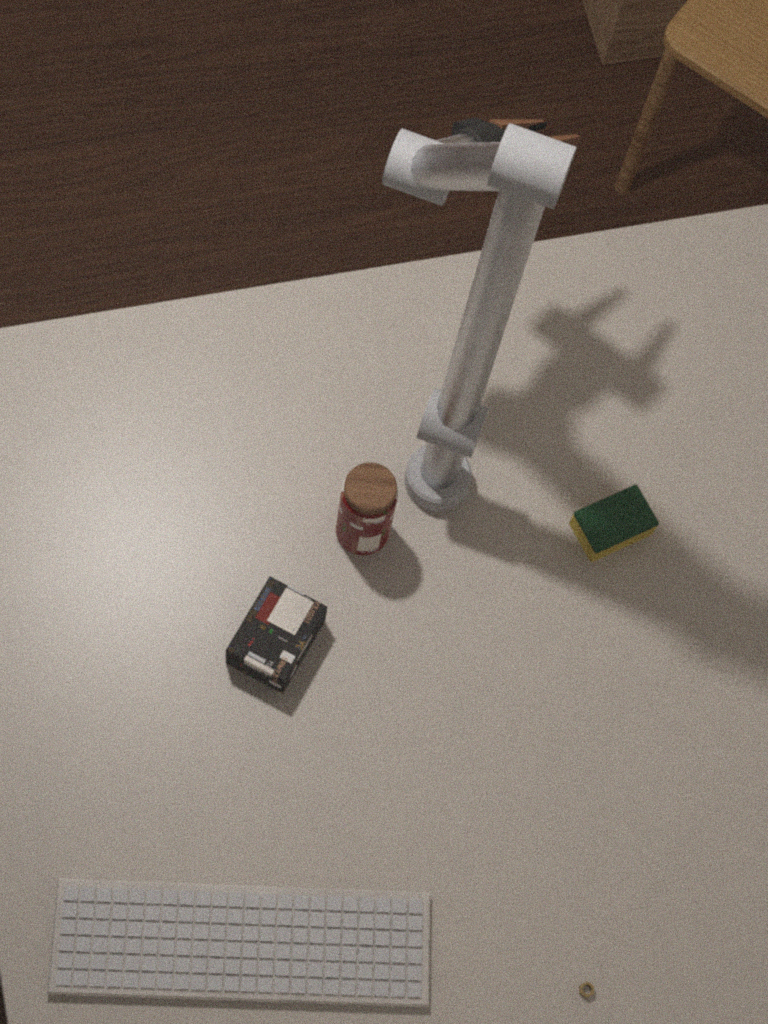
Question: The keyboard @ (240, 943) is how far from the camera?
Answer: 2.09 m

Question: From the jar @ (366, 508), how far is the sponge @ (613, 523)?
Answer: 0.34 m

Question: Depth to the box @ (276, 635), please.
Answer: 2.19 m

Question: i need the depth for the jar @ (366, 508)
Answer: 2.16 m

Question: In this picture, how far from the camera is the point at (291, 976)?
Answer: 2.09 m

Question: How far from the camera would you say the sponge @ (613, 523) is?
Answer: 2.30 m

